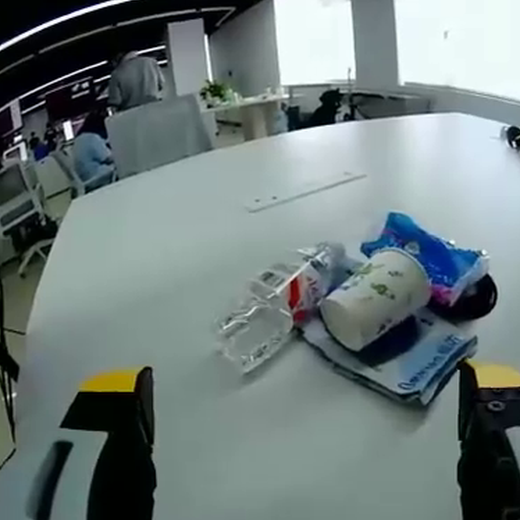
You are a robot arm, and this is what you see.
Does the white paper cup measure over 3.2 centimeters across?
A. No
B. Yes
B.
Identify the direction, left or right, in which the white paper cup must move to be horizontally centred in the picture.
A. left
B. right
A.
